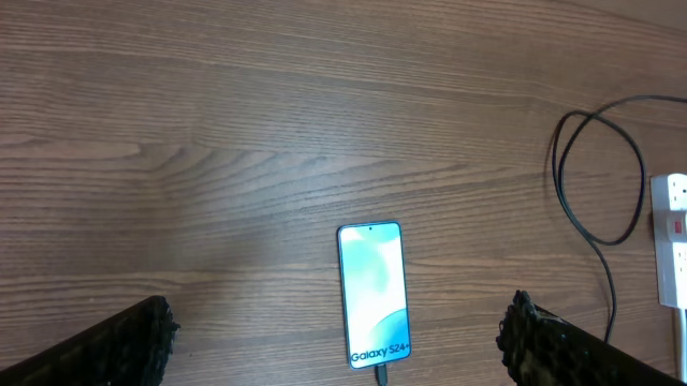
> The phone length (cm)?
about 15.9cm
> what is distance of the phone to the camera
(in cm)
about 39.6cm
